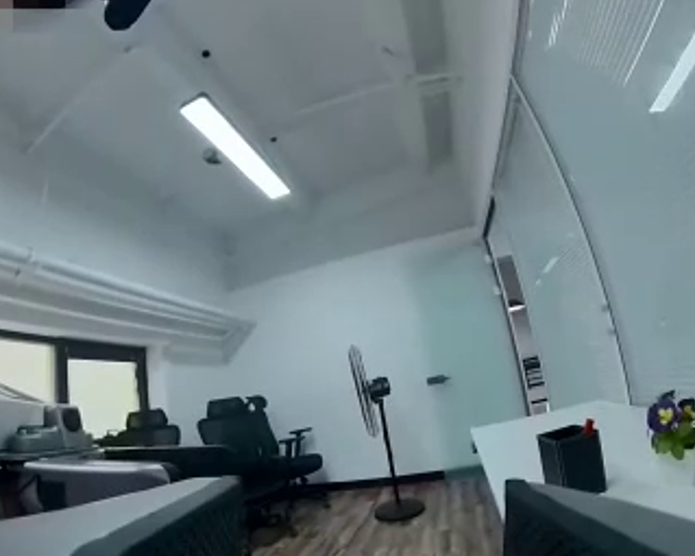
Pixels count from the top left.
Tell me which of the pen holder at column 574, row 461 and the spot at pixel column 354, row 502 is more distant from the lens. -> the spot at pixel column 354, row 502
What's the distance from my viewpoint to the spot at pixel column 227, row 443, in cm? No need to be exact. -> around 243 cm
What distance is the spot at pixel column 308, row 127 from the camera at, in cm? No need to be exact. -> around 306 cm
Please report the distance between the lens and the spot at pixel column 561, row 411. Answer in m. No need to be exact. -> around 1.17 m
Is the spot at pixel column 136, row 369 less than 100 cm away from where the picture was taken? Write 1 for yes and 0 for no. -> 0
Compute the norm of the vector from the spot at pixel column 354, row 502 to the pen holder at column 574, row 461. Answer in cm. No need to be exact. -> around 284 cm
